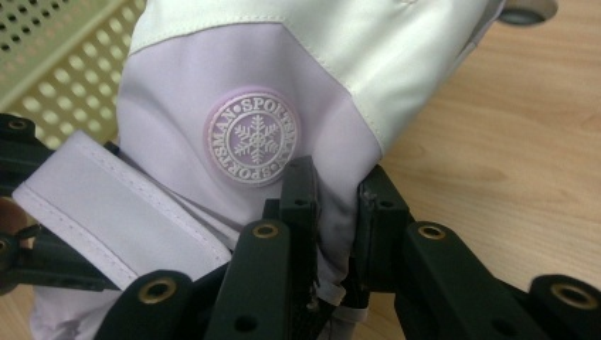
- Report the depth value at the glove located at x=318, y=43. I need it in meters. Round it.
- Approximately 0.08 m.
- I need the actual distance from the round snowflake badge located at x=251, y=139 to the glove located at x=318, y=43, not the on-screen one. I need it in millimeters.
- Approximately 31 mm.
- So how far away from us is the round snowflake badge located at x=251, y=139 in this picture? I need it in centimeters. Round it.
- Approximately 8 cm.
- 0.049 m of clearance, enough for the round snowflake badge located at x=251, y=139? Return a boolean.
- True
